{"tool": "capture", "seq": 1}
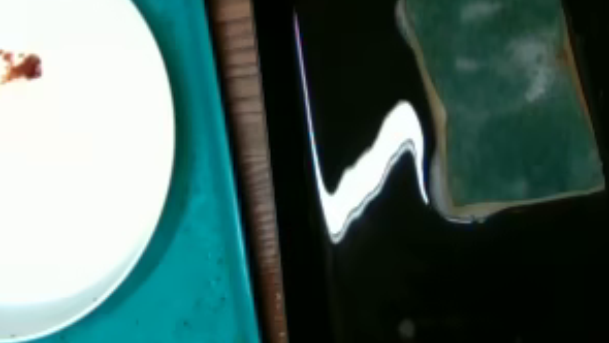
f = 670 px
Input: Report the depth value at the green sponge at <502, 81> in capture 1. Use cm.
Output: 26.9 cm
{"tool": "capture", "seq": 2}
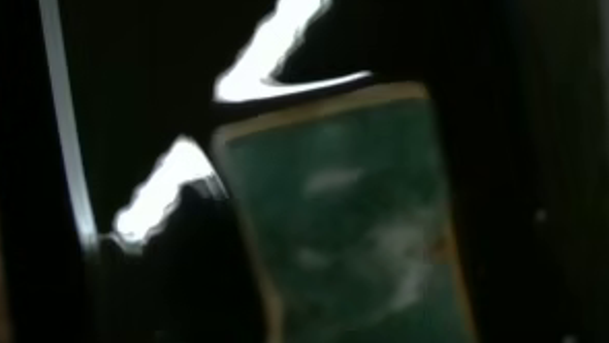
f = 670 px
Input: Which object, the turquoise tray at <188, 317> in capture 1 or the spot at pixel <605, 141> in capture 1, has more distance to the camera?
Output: the turquoise tray at <188, 317> in capture 1
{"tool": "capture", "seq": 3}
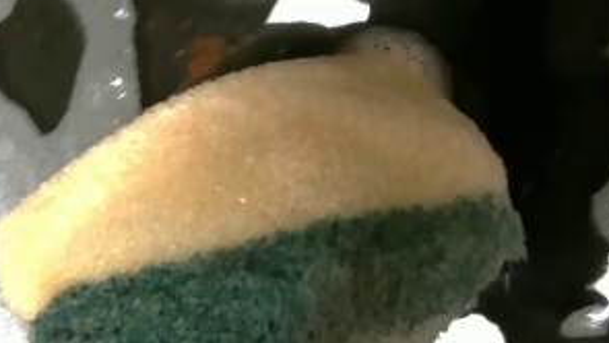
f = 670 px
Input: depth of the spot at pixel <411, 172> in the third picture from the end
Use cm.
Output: 28.0 cm
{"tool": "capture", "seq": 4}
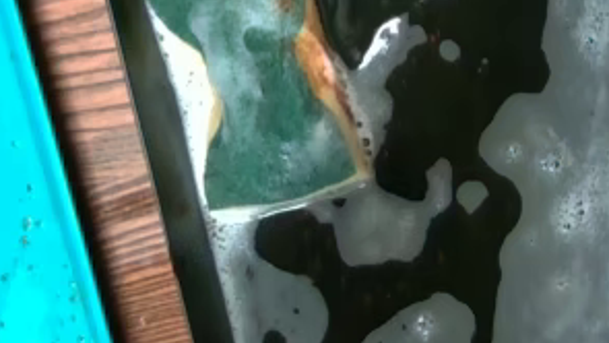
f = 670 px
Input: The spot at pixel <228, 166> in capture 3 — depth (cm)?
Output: 7.2 cm
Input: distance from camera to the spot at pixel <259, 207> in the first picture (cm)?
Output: 29.9 cm
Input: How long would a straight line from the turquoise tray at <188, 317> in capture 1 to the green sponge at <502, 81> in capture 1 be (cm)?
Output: 17.0 cm
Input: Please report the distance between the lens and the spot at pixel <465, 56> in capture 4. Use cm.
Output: 24.1 cm
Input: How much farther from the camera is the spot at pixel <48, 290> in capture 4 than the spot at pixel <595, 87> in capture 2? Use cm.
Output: 7.0 cm
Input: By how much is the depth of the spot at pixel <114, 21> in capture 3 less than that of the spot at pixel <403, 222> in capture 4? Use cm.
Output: 15.8 cm
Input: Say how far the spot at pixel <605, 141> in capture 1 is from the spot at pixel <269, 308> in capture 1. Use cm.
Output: 15.4 cm
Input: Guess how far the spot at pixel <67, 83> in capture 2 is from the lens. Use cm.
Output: 19.4 cm
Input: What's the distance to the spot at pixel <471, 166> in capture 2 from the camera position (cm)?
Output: 19.7 cm
